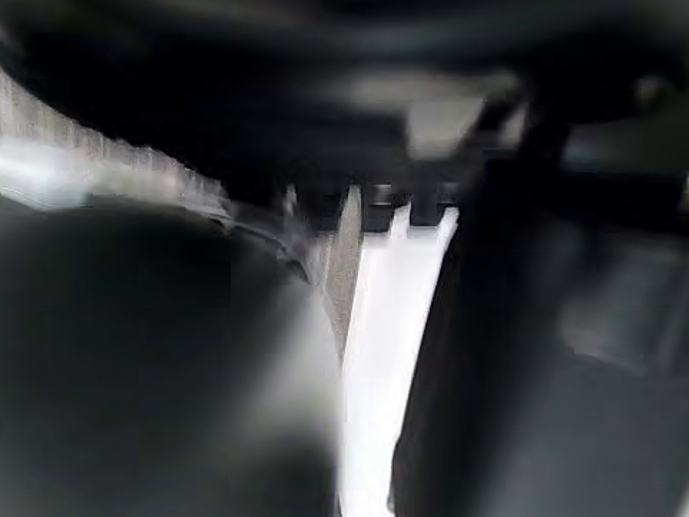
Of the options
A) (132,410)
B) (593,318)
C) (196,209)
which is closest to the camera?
(593,318)

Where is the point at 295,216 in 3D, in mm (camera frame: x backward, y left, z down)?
(-120, 13, -11)

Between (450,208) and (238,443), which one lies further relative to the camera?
(450,208)

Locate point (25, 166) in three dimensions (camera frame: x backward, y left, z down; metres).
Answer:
(-0.131, 0.095, -0.027)

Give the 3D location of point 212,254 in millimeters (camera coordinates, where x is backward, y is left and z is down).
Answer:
(-91, 28, -1)

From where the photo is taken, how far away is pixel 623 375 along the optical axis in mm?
42

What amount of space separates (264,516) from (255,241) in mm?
59

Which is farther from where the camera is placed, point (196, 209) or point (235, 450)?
point (196, 209)

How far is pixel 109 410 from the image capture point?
64 millimetres

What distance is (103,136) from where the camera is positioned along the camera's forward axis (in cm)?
7.1

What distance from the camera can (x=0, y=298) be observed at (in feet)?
0.222

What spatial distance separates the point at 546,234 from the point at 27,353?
0.075 meters

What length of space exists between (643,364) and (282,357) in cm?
6.3

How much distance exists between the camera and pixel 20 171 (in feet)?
0.398

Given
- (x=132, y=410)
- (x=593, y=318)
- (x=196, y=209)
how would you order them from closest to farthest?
(x=593, y=318) → (x=132, y=410) → (x=196, y=209)

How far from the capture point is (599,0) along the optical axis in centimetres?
4.6

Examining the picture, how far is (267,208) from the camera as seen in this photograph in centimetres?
11.3

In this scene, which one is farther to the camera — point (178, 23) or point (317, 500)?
point (317, 500)

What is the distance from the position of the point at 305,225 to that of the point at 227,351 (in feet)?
0.175

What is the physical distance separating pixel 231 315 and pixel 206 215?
28mm

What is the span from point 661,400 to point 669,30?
1.44 inches

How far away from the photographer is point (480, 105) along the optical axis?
0.188 feet

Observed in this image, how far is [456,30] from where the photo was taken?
0.050 meters
